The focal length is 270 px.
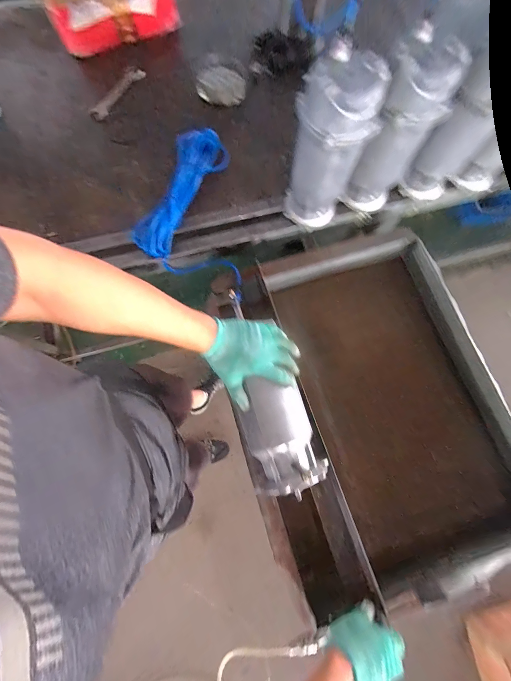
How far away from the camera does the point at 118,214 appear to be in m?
0.714

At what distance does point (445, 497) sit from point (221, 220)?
34.31 inches

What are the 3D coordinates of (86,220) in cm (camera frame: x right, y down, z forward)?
(-43.8, -31.2, 70.5)

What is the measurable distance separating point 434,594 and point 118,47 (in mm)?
1631

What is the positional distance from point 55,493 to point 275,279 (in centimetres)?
58.6

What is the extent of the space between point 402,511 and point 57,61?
156.8 cm

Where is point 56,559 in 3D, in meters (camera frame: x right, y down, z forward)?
(-0.145, 0.159, 0.197)

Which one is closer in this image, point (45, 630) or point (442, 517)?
point (45, 630)

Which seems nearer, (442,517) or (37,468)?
(37,468)

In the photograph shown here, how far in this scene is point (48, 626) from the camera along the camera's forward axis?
0.172 m

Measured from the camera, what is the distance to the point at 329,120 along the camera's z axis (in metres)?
0.474

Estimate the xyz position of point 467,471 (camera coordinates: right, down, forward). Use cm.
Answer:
(51.0, 31.4, 65.3)

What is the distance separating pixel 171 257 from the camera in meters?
0.671

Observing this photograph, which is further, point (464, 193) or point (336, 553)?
point (464, 193)

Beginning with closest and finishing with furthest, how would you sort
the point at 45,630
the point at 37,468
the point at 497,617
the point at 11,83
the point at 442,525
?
the point at 45,630 < the point at 37,468 < the point at 442,525 < the point at 11,83 < the point at 497,617

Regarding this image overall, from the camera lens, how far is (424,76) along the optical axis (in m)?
0.453

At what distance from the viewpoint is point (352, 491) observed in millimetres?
721

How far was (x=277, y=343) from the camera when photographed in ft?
1.572

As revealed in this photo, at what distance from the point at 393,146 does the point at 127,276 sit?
1.989ft

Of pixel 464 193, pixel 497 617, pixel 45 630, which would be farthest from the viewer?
pixel 497 617

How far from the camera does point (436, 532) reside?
1.983 feet

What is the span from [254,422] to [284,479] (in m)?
0.103

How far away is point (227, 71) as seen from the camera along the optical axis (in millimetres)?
808
